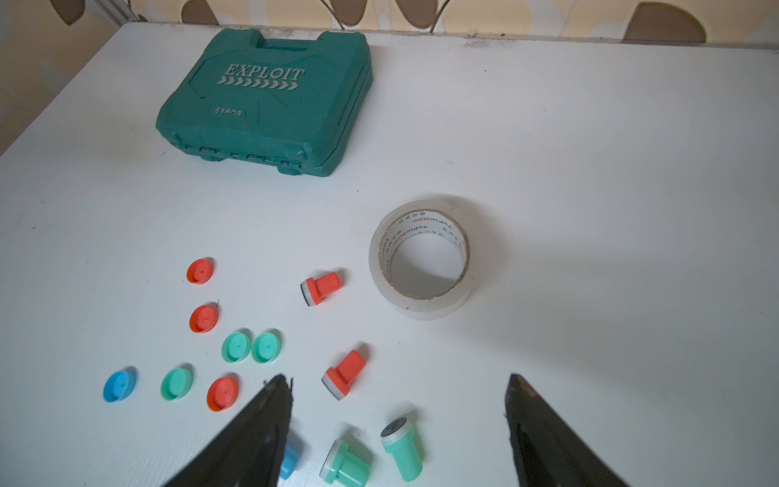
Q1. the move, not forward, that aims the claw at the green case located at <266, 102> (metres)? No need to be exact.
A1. Left 0.16 meters, up 0.08 meters

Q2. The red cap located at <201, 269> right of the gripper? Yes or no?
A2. No

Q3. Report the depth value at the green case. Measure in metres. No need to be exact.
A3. Approx. 0.33 meters

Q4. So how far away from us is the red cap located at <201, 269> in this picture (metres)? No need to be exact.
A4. Approx. 0.32 meters

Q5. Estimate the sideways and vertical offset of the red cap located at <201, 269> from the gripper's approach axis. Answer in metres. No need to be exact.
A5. Left 0.23 meters, down 0.08 meters

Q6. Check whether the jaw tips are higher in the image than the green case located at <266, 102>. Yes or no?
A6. No

